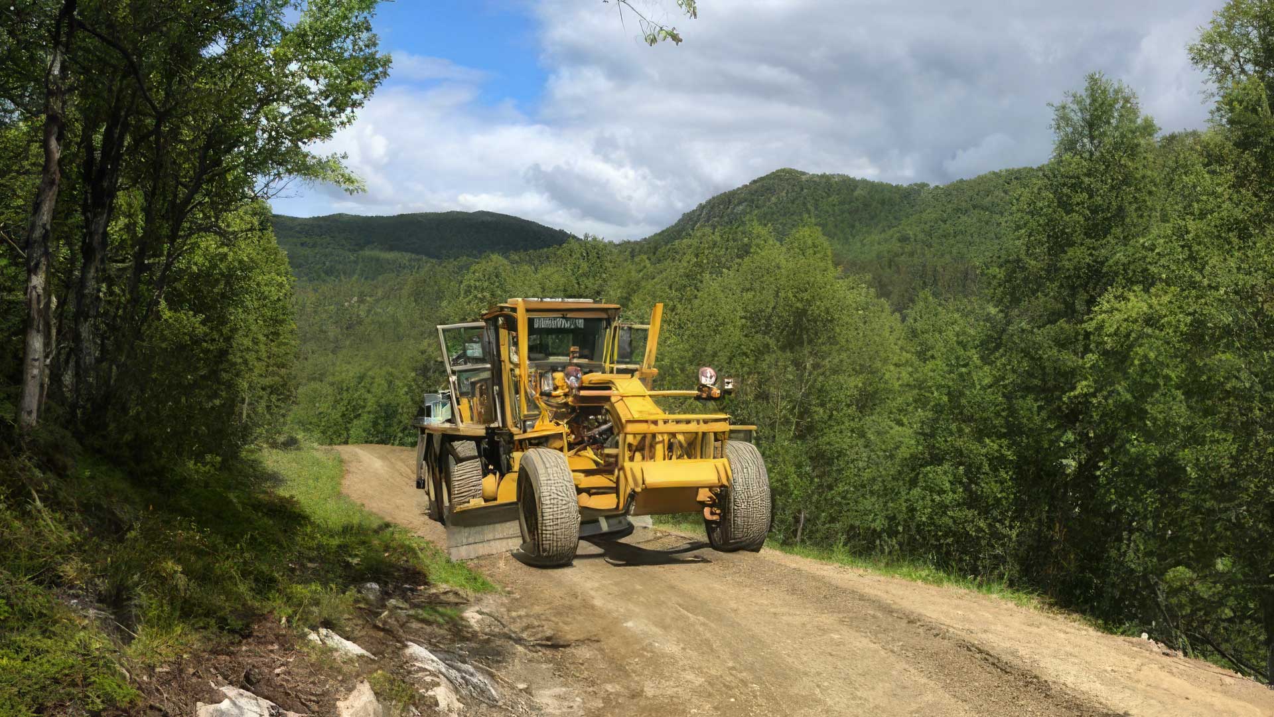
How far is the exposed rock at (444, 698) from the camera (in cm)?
534.0
